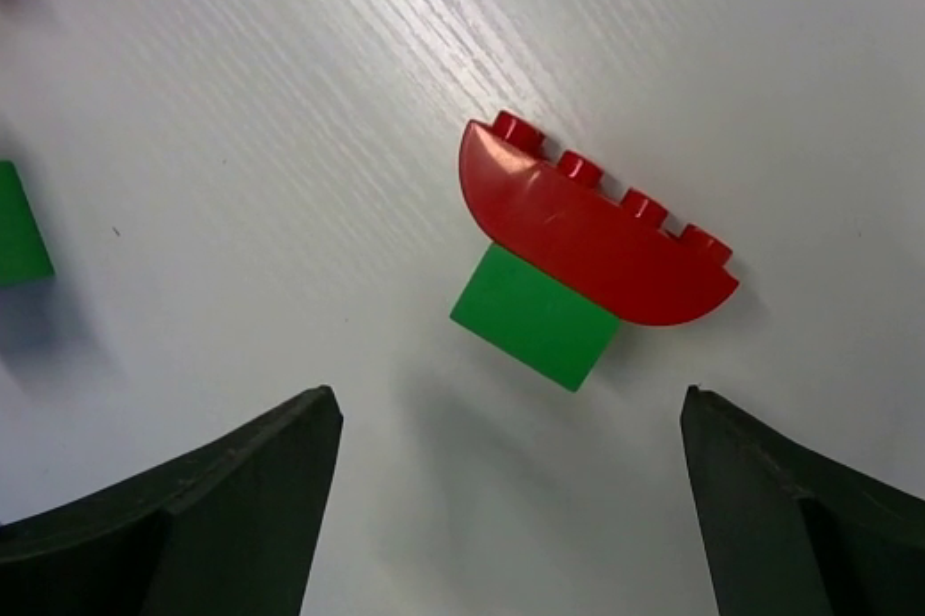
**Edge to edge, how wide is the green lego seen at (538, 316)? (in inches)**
0.7 in.

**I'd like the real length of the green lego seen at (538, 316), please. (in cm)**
3.1 cm.

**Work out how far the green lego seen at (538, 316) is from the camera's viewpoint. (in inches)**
5.8 in.

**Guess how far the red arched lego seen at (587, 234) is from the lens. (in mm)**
143 mm.

